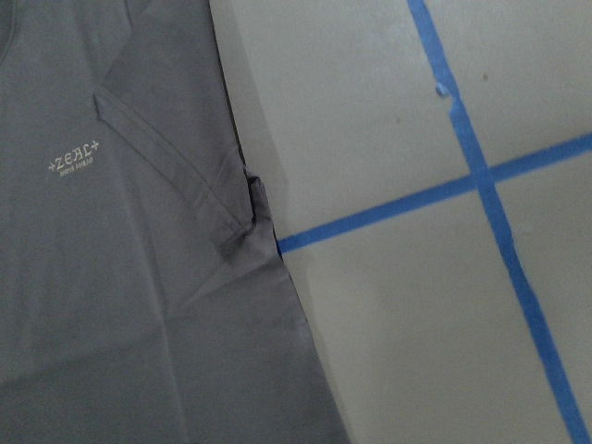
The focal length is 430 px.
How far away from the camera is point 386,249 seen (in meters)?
0.256

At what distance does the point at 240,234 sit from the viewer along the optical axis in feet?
0.922

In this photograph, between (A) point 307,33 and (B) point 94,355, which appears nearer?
(A) point 307,33

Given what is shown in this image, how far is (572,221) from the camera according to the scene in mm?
226

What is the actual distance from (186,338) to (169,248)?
0.063 m

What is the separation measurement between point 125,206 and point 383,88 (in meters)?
0.198

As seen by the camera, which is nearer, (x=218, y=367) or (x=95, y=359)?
(x=218, y=367)

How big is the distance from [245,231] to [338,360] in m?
0.100

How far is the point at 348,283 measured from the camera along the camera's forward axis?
26.3 centimetres

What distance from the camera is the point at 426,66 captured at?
250mm

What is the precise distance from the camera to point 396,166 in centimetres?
25.5

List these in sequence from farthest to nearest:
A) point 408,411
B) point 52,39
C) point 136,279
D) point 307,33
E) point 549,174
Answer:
point 52,39 → point 136,279 → point 307,33 → point 408,411 → point 549,174

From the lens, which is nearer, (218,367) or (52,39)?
(218,367)

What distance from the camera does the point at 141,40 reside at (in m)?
0.310

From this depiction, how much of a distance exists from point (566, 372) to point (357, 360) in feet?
0.368

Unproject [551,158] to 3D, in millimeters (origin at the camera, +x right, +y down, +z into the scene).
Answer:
(137, -33, 230)

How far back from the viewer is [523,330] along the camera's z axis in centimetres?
23.3

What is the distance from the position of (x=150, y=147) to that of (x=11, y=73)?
154 millimetres

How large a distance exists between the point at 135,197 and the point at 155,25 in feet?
0.409

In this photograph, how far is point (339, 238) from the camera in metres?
0.265

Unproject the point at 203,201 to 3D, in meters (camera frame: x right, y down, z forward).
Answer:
(-0.063, -0.013, 0.290)

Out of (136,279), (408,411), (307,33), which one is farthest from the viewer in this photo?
(136,279)

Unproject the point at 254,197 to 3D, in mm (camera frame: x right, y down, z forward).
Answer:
(-28, -15, 278)
